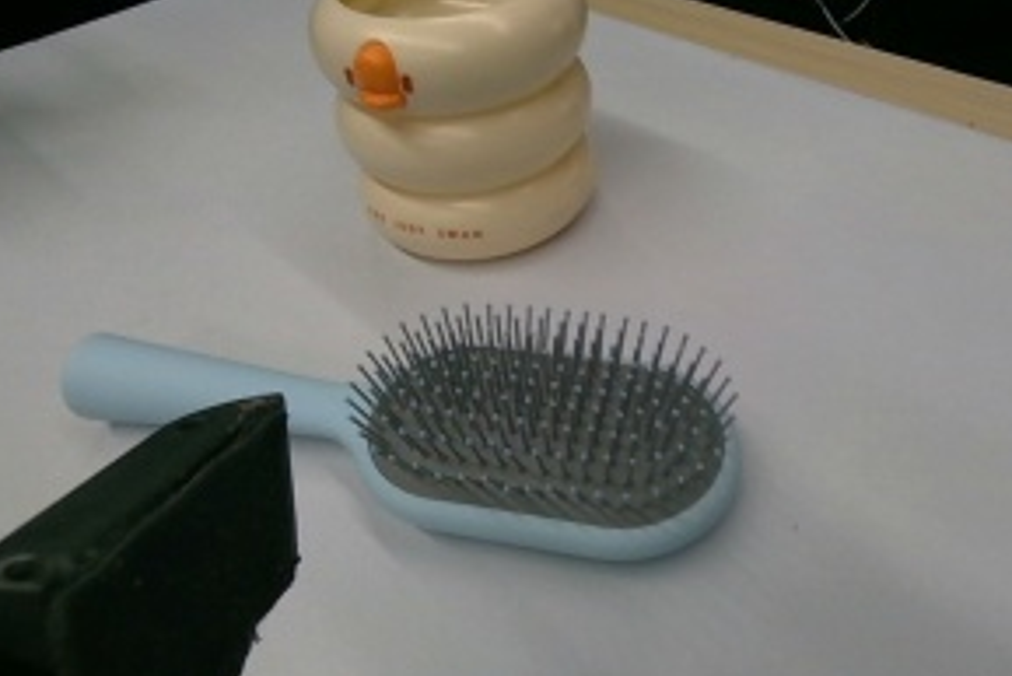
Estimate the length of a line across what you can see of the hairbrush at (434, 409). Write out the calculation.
Physical size ≈ 22.4 cm
Edges: (75, 350), (738, 460)
Apparent size = √((738 - 75)² + (460 - 350)²) = 672 px
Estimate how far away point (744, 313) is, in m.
0.289
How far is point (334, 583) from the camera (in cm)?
22.2
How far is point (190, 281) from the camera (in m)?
0.323
